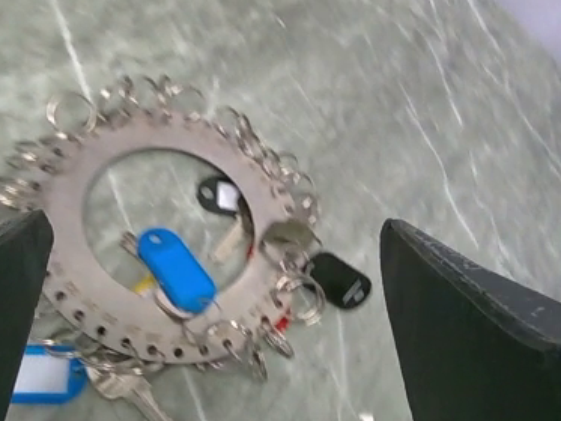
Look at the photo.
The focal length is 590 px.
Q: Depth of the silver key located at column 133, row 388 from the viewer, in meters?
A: 0.246 m.
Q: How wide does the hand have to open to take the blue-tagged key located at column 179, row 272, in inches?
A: 0.8 in.
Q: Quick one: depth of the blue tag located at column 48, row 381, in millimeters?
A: 234 mm.
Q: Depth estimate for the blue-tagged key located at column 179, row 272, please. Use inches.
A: 10.6 in.
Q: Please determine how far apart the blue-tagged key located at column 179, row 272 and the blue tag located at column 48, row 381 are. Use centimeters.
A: 7.0 cm.
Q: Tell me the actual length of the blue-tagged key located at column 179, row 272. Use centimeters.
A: 4.7 cm.
